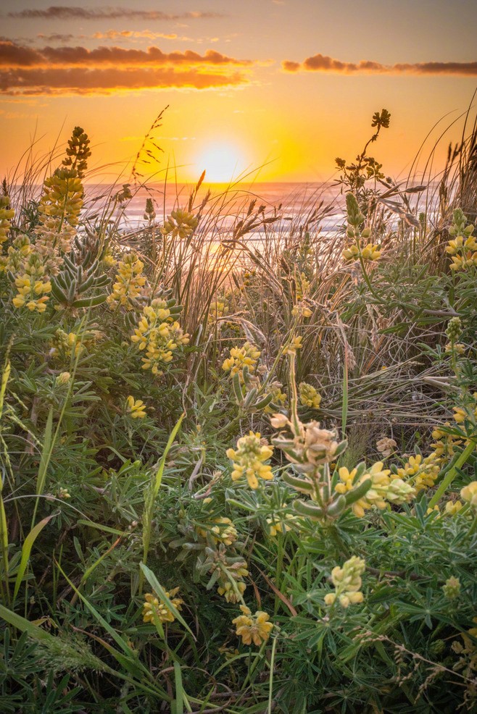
Given the yellow flower @ [158, 336] and the green leaf @ [28, 550], return the one closer to the camera.

green leaf

What is the range offset of the point at [56, 347] behind the point at [393, 594] in cm?

27.5

What's the as-the-crow-flies distance from the green leaf @ [28, 550] to the yellow flower @ [158, 336] in cm?

40.0

The point at [62, 540] and the point at [442, 608]: which one is nearer to the camera?

point at [442, 608]

